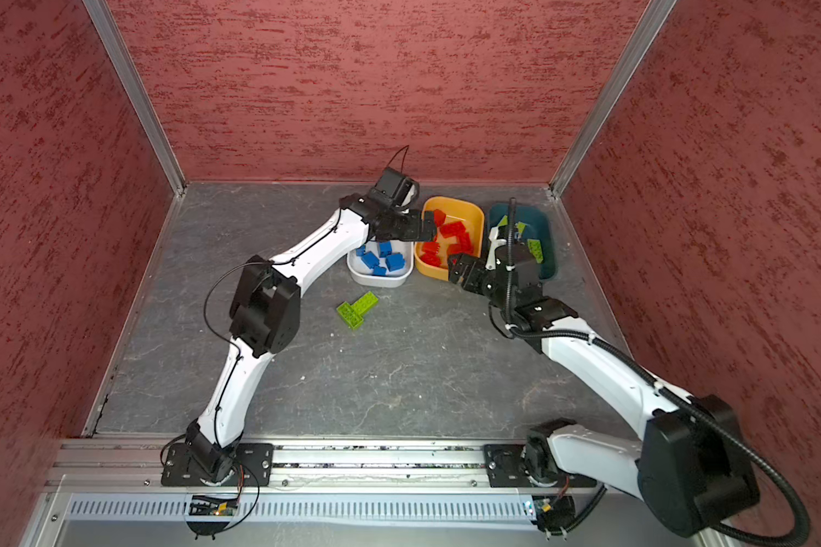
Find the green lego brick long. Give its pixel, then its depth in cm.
(365, 304), 96.3 cm
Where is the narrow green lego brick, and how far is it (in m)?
(349, 315), 0.946 m
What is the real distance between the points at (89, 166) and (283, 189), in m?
0.519
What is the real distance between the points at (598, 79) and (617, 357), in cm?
78.2
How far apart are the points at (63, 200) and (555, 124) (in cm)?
119.9
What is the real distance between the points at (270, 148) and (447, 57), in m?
0.544
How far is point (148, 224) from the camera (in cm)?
110.6
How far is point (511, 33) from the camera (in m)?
0.901
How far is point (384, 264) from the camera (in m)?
1.046
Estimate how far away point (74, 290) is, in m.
0.801
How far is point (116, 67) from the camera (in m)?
0.945
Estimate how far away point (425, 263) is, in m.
0.981
